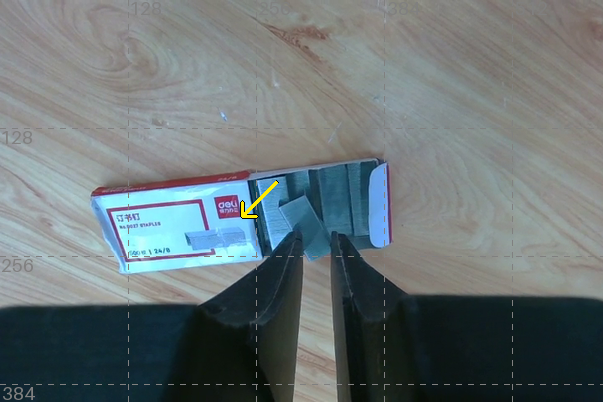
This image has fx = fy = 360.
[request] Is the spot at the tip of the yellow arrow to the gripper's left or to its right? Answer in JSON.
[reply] {"answer": "left"}
